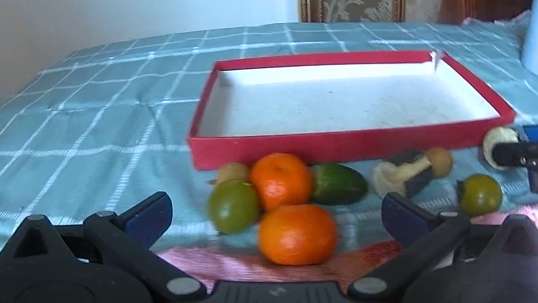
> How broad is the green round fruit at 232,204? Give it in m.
0.033 metres
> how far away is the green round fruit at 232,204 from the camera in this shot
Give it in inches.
7.4 inches
